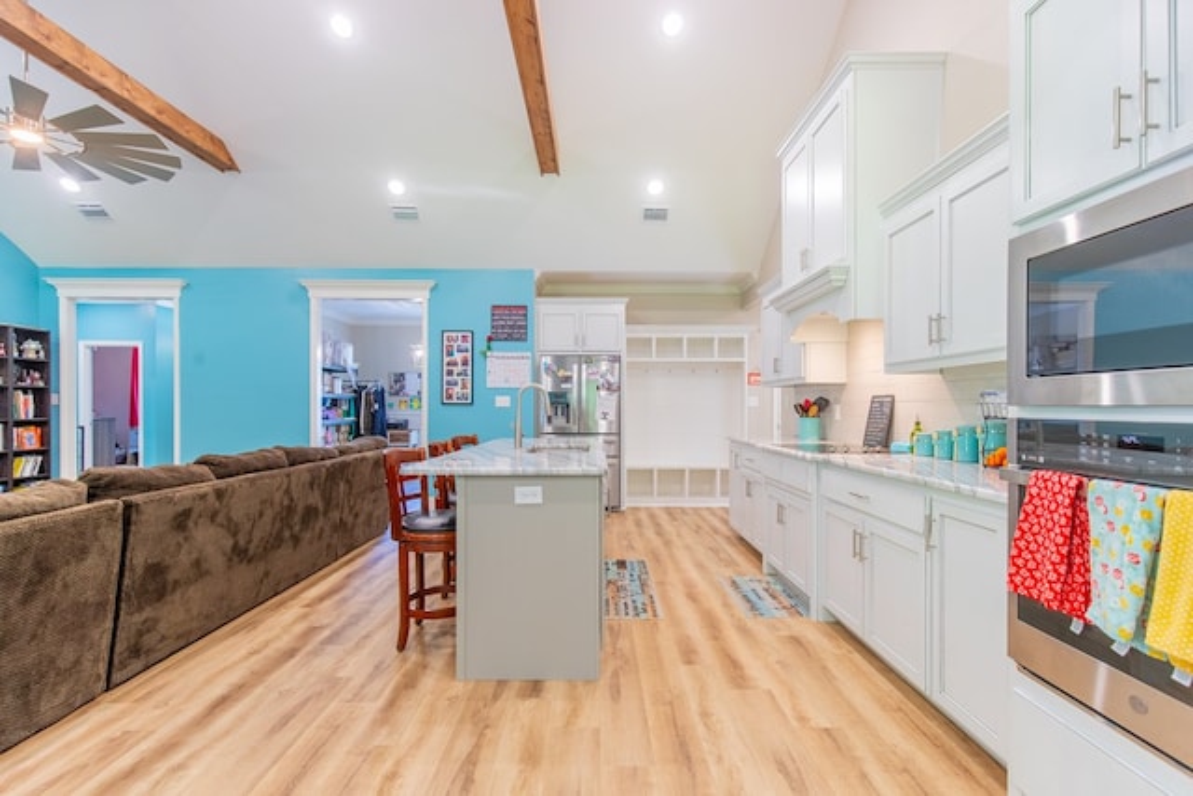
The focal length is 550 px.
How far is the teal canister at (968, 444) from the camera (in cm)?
240.5
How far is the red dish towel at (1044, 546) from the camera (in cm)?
119.2
